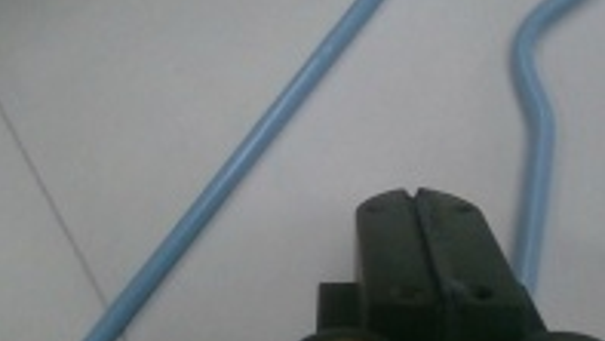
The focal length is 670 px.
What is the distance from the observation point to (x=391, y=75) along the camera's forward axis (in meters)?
0.14

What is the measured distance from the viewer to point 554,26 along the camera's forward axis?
0.455ft

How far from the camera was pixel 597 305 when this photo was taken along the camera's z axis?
0.11 metres

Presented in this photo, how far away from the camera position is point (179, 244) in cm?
13.7

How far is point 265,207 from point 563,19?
7.4cm

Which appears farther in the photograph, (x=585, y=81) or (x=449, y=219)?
(x=585, y=81)

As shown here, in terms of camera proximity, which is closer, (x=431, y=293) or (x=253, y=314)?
(x=431, y=293)

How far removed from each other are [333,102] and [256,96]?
1.7 centimetres

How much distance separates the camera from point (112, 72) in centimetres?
16.0

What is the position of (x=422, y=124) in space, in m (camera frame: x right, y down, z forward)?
(0.025, -0.009, 0.137)

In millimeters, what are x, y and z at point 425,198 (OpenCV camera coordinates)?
(18, 4, 97)

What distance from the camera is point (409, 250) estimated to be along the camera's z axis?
3.35 inches

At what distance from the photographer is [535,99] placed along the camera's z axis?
13.1 cm

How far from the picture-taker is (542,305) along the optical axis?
116 millimetres

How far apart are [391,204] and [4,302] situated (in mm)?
90

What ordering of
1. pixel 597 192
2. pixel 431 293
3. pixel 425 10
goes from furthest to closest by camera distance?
pixel 425 10
pixel 597 192
pixel 431 293

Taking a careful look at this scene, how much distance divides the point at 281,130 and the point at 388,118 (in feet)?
0.07

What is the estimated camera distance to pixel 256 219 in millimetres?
137

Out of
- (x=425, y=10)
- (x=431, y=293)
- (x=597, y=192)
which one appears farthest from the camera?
(x=425, y=10)

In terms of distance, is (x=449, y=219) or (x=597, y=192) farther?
(x=597, y=192)

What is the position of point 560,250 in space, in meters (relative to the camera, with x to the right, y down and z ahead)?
(0.048, 0.015, 0.120)

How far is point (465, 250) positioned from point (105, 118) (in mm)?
99
